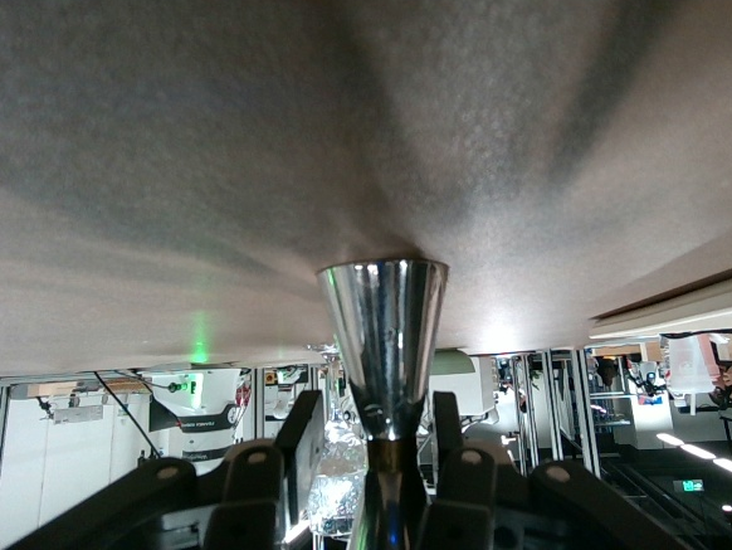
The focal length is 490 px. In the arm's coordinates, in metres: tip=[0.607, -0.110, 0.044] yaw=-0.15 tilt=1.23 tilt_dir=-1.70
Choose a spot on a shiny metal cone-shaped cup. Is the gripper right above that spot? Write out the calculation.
Shiny metal cone-shaped cup: pixel (384, 337)
Spot straight below the gripper: (366, 289)
Offset right in the image: about 0.007 m
Offset up in the image: about 0.040 m (measured parallel to the ground, though from here the point appears below the landing spot)
Image right, in the arm's axes = (cos(yaw), sin(yaw)) = (cos(-0.15), sin(-0.15)) = (0.989, -0.149)
Image up, in the arm's axes = (-sin(yaw), cos(yaw)) = (0.149, 0.989)
Move = offset right * image right + offset up * image up = 0.007 * (0.989, -0.149) + 0.040 * (0.149, 0.989) = (0.013, 0.039) m
Target = tip + move = (0.607, -0.110) + (0.013, 0.039) = (0.620, -0.071) m
Length of the move = sqrt(0.013^2 + 0.039^2) = 0.041 m
Lined up (within 0.02 m)? 0.041 >= 0.02, so no
